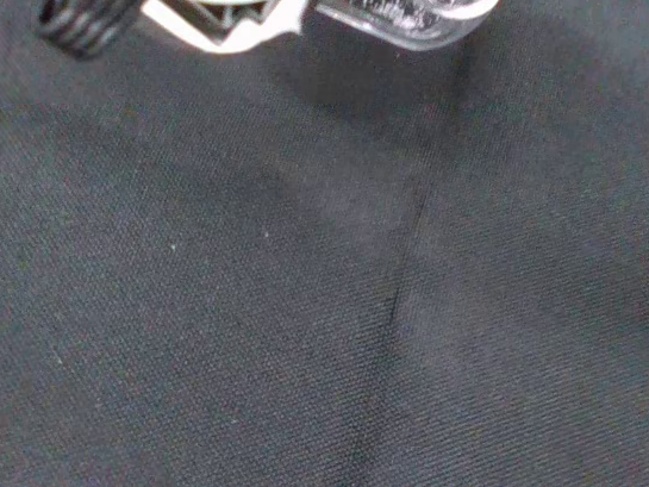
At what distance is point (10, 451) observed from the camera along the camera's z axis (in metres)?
0.119

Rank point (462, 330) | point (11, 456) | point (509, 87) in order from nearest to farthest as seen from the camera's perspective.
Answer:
1. point (11, 456)
2. point (462, 330)
3. point (509, 87)

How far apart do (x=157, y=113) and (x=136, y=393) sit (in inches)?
2.16

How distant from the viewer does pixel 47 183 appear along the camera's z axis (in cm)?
13.6

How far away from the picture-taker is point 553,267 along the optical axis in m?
0.148

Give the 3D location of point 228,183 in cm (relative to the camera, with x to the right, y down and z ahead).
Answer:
(-1.9, -1.2, 14.2)

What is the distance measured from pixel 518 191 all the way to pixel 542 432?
0.049 m

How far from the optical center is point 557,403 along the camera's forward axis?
138 mm

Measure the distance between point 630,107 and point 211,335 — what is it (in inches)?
4.24

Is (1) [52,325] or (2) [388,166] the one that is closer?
(1) [52,325]

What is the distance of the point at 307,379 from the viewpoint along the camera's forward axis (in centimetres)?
13.1

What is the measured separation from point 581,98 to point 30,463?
0.438 feet

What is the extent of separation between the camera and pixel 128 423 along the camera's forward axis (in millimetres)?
123

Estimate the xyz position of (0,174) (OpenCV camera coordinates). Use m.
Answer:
(-0.059, -0.013, 0.135)

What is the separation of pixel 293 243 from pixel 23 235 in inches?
1.90

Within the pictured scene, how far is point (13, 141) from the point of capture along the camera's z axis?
137mm

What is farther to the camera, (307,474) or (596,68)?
(596,68)

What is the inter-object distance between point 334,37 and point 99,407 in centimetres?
9.0

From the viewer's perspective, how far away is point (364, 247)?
0.466 feet

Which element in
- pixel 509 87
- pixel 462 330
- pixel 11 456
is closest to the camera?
pixel 11 456

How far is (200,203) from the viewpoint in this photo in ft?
0.458

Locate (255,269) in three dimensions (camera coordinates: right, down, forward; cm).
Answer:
(-1.3, 0.5, 13.7)

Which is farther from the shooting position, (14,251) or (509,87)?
(509,87)
